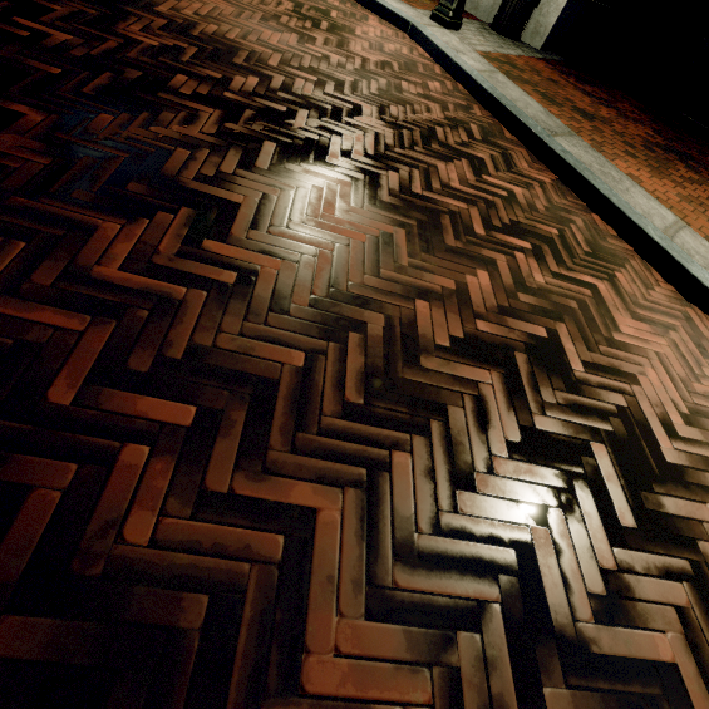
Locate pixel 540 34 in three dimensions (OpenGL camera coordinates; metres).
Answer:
(3.40, 5.88, -7.43)

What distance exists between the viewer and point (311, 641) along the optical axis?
3.41 feet

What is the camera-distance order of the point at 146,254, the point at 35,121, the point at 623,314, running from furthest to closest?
1. the point at 623,314
2. the point at 35,121
3. the point at 146,254

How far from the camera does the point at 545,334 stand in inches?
86.8

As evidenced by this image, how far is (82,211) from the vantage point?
5.52ft

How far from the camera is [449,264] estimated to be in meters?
2.34

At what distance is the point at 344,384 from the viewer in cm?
157

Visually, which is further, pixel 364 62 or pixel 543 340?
pixel 364 62

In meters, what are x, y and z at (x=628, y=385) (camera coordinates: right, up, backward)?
(1.43, -0.16, -2.16)

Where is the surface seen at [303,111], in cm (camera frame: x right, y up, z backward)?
(-39, 185, -301)

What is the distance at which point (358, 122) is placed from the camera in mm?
3206

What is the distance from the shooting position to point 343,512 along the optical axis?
1.27 meters

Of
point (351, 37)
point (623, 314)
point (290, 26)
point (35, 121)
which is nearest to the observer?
point (35, 121)

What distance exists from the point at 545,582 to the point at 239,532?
1000mm

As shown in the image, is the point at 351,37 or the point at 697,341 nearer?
the point at 697,341

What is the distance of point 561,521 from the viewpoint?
1.51m

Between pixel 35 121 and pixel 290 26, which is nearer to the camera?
pixel 35 121

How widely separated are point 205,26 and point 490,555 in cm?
451

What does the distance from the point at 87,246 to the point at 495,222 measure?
248 centimetres

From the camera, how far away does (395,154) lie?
120 inches

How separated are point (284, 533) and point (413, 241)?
177 cm

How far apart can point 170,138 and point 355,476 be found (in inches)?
84.2

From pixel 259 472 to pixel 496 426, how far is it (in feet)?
3.25
